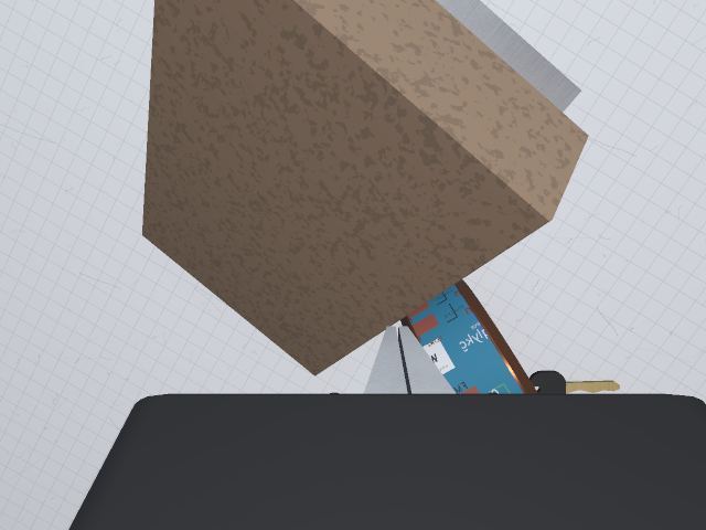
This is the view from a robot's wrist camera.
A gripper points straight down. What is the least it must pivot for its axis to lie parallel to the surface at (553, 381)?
~90 degrees
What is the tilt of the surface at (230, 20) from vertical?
~44 degrees
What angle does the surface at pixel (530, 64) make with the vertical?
~90 degrees
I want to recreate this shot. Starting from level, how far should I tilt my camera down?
~80 degrees
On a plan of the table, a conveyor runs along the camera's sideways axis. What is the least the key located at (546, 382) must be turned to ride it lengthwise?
~3 degrees
